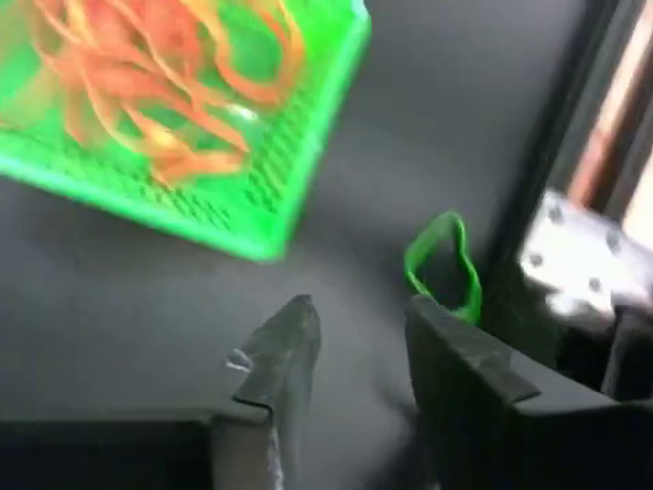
end effector to the green basket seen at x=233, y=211 axial:
103 millimetres
the green basket lateral side relative to the gripper:
left
